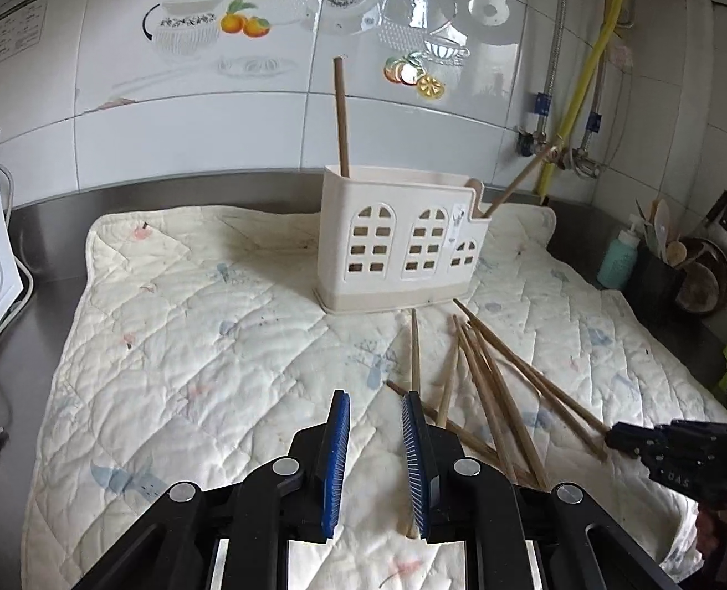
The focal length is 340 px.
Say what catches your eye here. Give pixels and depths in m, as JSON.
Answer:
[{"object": "cream utensil holder", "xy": [400, 245], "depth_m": 0.337}, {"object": "teal bottle", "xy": [619, 255], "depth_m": 0.519}, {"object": "quilted mat", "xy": [195, 356], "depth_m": 0.273}]

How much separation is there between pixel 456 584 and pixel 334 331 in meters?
0.24

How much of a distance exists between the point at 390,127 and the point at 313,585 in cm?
51.5

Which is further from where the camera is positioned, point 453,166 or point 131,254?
point 453,166

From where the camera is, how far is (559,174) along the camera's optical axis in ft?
1.91

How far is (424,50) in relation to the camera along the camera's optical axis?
39.5 cm

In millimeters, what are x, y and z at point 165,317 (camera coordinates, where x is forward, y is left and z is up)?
(311, 205, -20)

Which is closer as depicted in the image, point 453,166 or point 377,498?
point 377,498

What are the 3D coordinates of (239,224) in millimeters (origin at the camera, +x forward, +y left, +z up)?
(419, 161, 93)

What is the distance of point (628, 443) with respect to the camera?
0.21 metres

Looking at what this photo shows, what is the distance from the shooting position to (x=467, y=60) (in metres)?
0.42

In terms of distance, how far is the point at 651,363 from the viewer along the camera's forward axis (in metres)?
0.34

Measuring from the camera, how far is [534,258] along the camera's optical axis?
58.3 cm

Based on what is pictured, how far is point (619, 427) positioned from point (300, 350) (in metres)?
0.30

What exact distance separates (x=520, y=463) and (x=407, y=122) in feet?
1.49

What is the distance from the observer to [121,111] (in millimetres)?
310

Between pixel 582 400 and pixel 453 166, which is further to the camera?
pixel 453 166

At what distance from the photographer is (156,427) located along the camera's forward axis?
202mm
